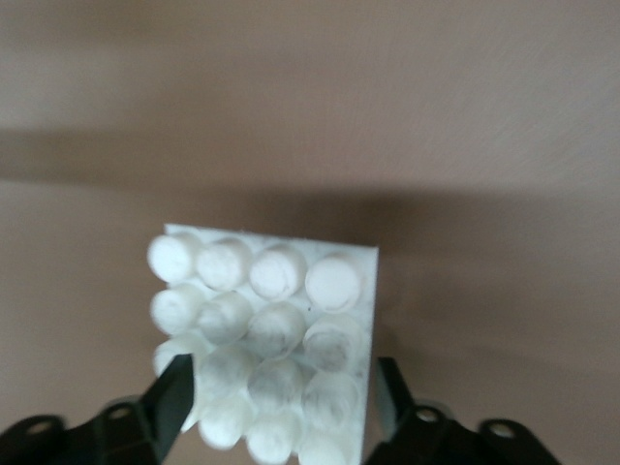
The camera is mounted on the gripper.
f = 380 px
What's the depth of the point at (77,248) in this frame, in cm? 25.7 cm
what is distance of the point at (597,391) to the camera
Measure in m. 0.160 m
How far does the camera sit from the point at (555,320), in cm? 16.1 cm
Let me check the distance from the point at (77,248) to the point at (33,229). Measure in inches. 1.8 in
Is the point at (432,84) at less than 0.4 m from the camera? yep
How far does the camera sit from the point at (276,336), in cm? 15.8 cm
